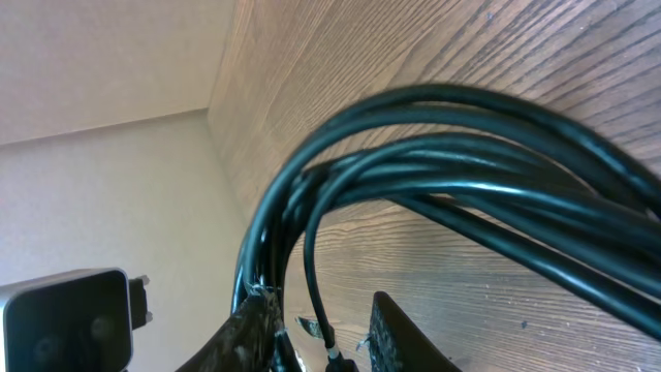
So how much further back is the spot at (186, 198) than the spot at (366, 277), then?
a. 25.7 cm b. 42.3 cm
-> b.
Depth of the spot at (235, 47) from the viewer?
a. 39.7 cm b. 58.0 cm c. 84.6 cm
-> b.
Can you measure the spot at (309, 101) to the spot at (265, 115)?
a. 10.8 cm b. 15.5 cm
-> b.
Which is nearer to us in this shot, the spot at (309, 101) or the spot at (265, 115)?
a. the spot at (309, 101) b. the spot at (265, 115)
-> a.
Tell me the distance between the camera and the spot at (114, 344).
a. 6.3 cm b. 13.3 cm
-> b.
